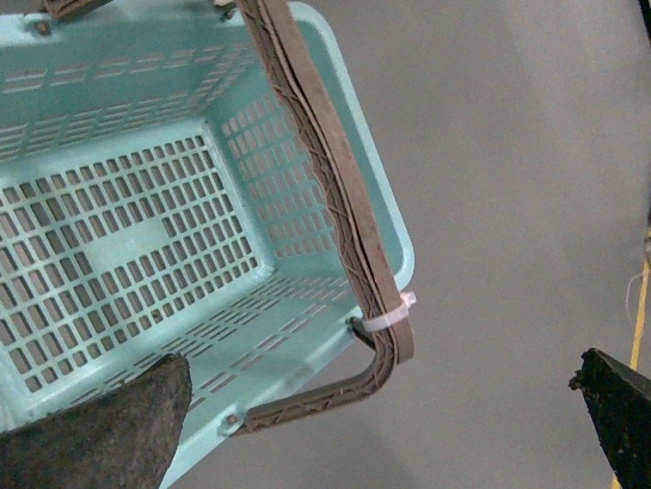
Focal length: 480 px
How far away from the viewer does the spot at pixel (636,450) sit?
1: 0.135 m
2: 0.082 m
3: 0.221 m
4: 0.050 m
2
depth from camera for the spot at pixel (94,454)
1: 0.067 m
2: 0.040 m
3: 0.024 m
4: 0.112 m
1
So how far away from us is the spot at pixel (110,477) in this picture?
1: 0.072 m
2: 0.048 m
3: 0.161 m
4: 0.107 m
1
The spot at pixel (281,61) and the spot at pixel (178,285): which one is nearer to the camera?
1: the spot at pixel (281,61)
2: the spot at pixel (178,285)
1
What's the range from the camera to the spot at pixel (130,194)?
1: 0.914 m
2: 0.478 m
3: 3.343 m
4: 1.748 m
2
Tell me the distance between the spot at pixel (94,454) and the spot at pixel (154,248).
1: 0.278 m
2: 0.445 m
2
